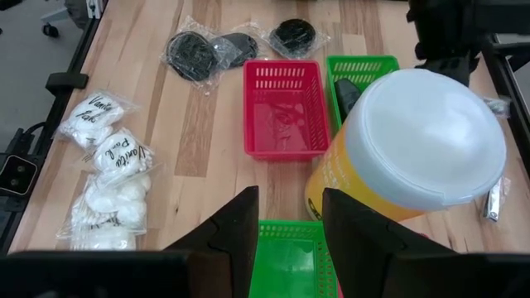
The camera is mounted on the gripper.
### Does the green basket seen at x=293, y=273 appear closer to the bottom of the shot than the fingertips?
yes

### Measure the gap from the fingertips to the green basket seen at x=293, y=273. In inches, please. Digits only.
11

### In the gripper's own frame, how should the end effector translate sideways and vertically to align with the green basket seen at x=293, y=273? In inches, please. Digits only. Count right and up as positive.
(1, -8)

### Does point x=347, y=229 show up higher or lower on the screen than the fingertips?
lower

